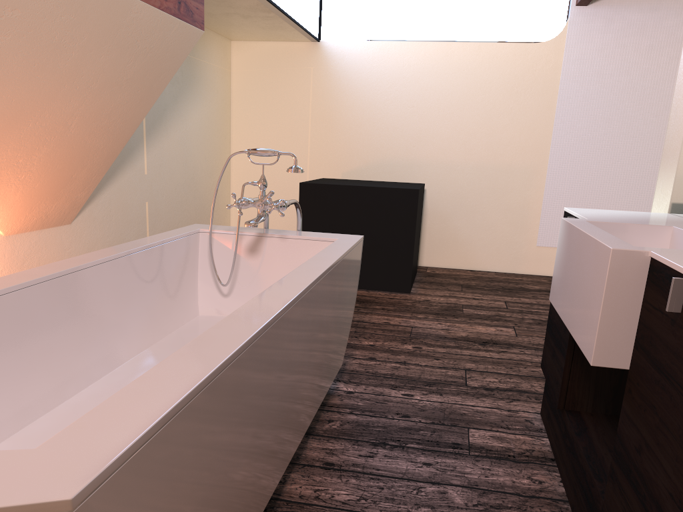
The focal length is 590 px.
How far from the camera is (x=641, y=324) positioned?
1253 mm

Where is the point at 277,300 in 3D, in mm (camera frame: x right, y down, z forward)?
(-158, 52, 1470)

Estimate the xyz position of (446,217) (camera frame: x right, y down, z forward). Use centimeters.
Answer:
(94, -55, 528)

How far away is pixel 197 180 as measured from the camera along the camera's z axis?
484cm

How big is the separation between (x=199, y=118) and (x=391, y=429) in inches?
135

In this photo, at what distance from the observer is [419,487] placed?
1.88m

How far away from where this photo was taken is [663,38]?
15.3 ft

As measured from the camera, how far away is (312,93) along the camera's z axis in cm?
526

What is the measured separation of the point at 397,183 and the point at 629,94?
2006 millimetres

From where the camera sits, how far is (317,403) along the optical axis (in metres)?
2.13

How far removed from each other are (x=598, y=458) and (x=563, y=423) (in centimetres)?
31

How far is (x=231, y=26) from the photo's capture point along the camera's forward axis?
15.3 ft

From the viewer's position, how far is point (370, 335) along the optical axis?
3.35 m

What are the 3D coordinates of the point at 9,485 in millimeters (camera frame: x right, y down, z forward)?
(-368, 228, 655)

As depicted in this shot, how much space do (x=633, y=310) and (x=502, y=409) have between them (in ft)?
4.23

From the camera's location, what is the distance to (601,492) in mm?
1523

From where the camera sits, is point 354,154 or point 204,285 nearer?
point 204,285

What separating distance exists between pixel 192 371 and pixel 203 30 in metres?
2.39

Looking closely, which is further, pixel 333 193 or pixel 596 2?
pixel 596 2

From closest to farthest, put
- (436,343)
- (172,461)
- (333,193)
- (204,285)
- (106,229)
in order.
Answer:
(172,461) < (204,285) < (436,343) < (106,229) < (333,193)

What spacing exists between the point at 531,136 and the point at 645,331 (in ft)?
13.5

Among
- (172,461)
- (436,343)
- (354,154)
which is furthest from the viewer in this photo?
(354,154)

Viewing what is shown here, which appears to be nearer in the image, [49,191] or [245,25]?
[49,191]
